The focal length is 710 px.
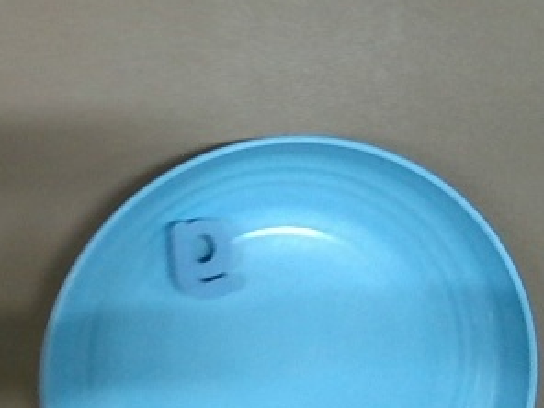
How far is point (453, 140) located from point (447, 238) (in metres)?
0.042

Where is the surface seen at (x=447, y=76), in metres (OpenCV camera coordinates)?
(0.072, -0.054, 0.310)

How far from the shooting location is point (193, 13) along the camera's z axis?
0.286 m

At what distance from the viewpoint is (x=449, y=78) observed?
310mm

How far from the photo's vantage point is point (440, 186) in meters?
0.286

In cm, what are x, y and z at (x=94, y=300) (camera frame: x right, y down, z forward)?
(-7.0, 3.8, 27.6)

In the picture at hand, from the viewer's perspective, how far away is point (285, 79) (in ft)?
0.973

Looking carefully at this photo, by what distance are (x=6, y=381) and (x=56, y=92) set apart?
0.123m

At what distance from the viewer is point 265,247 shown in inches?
11.68

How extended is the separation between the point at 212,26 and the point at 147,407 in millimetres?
159

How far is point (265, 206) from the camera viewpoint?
29.2cm

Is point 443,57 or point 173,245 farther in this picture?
point 443,57

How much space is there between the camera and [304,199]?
29.4cm

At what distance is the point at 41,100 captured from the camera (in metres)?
0.278

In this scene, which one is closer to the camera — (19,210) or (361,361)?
(19,210)

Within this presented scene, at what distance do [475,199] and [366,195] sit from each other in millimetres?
53

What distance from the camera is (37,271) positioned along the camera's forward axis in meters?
0.285

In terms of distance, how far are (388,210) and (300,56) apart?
0.238ft

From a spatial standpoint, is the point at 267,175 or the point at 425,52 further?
the point at 425,52

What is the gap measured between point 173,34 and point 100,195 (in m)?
0.073

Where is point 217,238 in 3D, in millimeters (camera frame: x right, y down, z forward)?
(-22, 14, 285)
